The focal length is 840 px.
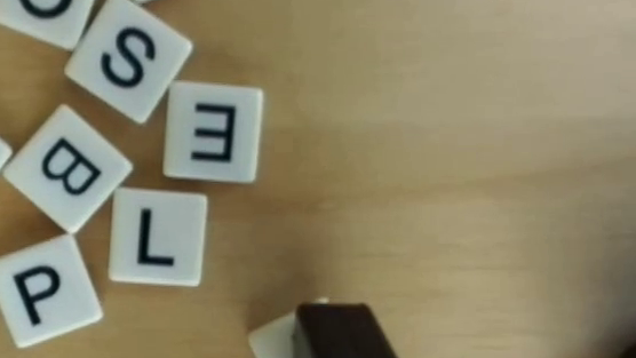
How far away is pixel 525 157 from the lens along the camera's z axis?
187mm

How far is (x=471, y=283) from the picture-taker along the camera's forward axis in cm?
18.5

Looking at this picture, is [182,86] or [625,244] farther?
[625,244]

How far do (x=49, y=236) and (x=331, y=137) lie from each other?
6.1 centimetres

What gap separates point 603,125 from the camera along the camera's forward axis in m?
0.190

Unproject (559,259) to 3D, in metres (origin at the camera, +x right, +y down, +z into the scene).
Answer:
(0.051, 0.018, 0.190)

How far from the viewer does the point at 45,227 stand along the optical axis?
0.163 m

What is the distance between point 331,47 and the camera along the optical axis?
17.5 cm

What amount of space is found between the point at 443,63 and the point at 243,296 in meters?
0.063

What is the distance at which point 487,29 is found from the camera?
0.183 metres

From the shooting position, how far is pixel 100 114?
0.165 metres

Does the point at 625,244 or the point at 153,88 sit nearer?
the point at 153,88

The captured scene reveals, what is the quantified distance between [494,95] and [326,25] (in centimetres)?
3.8

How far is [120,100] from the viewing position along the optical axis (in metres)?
0.163

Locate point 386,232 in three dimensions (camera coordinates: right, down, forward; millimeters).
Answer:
(14, 11, 180)

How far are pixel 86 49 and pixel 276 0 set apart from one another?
0.039m

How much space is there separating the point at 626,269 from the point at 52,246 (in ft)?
0.403

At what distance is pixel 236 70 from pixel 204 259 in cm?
3.9

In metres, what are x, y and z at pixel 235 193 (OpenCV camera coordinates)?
(-0.017, 0.003, 0.172)

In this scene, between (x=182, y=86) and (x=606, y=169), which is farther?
(x=606, y=169)

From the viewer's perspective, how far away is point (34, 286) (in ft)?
0.526
